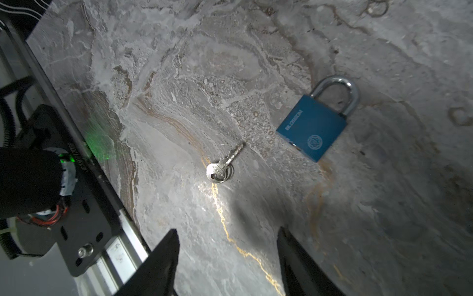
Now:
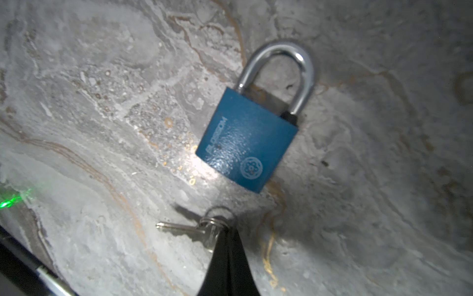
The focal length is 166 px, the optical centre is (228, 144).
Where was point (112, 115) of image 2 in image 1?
[218, 105]
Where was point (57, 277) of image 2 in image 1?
[131, 221]
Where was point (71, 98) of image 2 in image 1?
[193, 92]
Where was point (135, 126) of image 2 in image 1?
[232, 114]
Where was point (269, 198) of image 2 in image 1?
[320, 173]
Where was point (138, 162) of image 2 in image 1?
[227, 137]
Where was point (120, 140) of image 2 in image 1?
[218, 122]
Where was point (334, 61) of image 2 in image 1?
[370, 91]
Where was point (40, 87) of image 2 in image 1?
[174, 84]
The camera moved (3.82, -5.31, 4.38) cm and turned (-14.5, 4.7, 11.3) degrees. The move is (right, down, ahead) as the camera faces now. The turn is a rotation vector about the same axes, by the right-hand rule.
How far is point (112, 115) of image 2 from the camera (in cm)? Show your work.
In image 1: (218, 105)
Lens distortion: small
Corrected for the turn = (218, 105) rotated by (14.5, -4.7, -11.3) degrees = (190, 61)
Shift in x = 190 - 112 = 78 px
Pixels from centre = 190 - 228 = -38 px
Depth = (focal length * move right - pixels from centre * move ahead) / shift = (166 * 3.82 - (-38) * 4.38) / 78 = (634.12 - (-166.44)) / 78 = 800.56 / 78 = 10.3 cm
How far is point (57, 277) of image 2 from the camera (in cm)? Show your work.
In image 1: (131, 221)
Lens distortion: small, but non-square pixels can throw off triangulation
Depth by eye ~ 13.6 cm
